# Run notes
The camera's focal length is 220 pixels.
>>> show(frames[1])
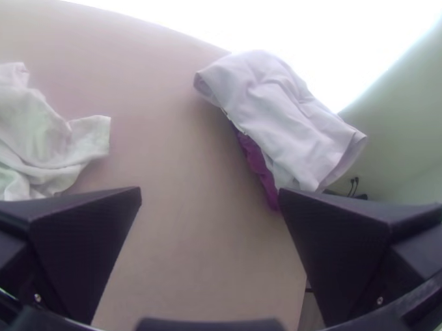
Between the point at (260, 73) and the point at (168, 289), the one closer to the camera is the point at (168, 289).
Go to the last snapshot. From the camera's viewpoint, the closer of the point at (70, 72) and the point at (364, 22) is the point at (70, 72).
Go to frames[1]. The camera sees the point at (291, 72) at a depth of 15.5 in.
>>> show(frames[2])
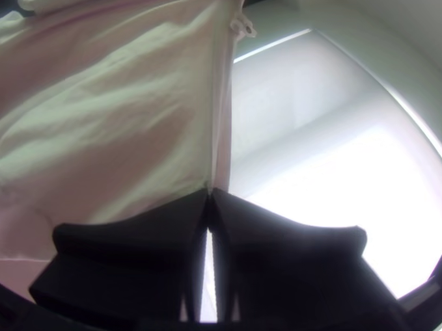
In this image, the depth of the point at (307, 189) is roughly 29.0 in.
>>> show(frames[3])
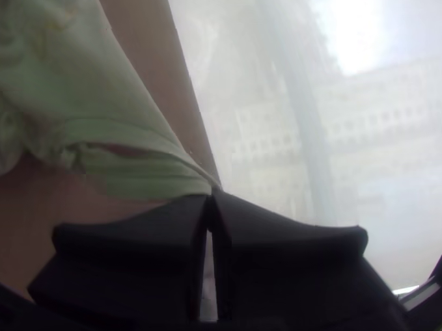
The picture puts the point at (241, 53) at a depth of 23.2 in.
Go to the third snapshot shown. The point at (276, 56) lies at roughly 21.4 in from the camera.
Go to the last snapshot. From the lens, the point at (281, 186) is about 24.9 in away.
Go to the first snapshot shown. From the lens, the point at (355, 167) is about 46.0 in away.
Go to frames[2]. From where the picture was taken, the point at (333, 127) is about 31.4 in away.
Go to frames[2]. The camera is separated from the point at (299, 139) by 32.3 in.
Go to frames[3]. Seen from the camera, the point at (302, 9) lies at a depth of 18.3 in.
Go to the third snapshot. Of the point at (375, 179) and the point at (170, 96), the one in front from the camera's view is the point at (170, 96).
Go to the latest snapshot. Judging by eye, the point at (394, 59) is 15.1 in from the camera.
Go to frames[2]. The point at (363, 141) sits 28.8 in from the camera.
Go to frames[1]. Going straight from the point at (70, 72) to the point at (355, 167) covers 54.9 in.
